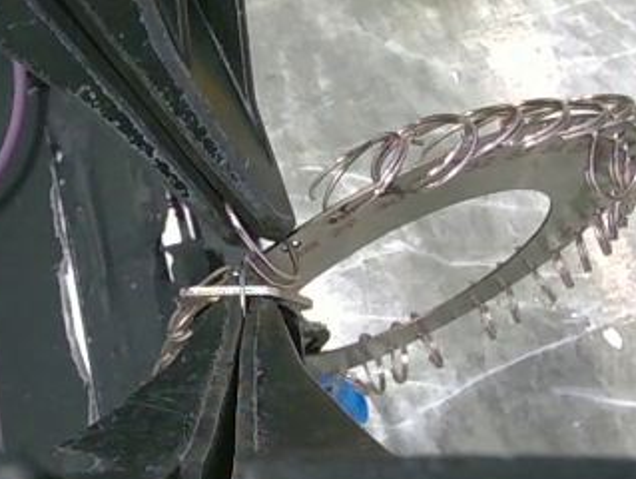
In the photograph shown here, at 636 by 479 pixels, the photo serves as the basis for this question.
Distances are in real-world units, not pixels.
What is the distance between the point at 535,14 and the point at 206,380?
12.83 inches

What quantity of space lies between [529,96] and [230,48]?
24.6 cm

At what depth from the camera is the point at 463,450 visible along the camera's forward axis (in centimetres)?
33.1

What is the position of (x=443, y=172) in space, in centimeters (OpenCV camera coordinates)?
(2.4, -1.3, 15.5)

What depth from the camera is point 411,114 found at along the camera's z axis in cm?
38.0

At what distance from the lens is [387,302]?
14.09 inches

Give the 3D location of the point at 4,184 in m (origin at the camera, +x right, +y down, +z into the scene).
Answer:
(-0.176, -0.031, 0.430)

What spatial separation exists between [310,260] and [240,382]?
5.7 centimetres

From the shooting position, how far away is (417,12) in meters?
0.40

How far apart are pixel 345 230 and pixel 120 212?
10.80 inches

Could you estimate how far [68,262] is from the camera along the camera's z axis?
1.332 ft

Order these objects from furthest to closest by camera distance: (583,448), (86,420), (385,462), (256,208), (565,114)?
(86,420), (583,448), (565,114), (256,208), (385,462)

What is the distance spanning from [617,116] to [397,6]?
0.799 ft

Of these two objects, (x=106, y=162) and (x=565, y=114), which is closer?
(x=565, y=114)

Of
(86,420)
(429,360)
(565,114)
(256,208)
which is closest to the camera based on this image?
(256,208)

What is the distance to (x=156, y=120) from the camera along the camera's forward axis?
5.30 inches

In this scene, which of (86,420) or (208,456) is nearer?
(208,456)

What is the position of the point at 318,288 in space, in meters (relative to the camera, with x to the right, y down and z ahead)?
(0.000, 0.023, 0.369)

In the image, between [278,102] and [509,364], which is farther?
[278,102]

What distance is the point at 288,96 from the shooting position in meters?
0.40

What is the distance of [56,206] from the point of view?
1.369 feet

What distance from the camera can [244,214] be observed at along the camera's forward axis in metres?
0.15

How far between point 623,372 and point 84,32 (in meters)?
0.27
